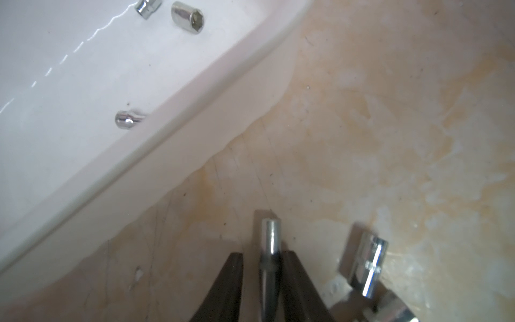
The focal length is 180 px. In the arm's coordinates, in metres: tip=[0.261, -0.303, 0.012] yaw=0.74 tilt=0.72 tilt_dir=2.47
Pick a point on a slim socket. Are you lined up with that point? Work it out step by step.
Slim socket: pixel (269, 237)
Where the gripper would land if it went straight down: (260, 261)
Error right in the picture ≈ 0.006 m
Error up in the picture ≈ 0.011 m
Picture right, in the arm's axes = (cos(yaw), sin(yaw)) = (cos(0.74), sin(0.74)) = (0.738, 0.674)
Picture up, in the arm's axes = (-sin(yaw), cos(yaw)) = (-0.674, 0.738)
Move = error right · picture right + error up · picture up = 0.006 · (0.738, 0.674) + 0.011 · (-0.674, 0.738) = (-0.003, 0.012) m
Target = tip + move = (0.261, -0.303) + (-0.003, 0.012) = (0.258, -0.291) m
Distance to move = √((-0.003)² + 0.012²) = 0.012 m
Lined up (within 0.02 m)? 0.012 < 0.02, so yes
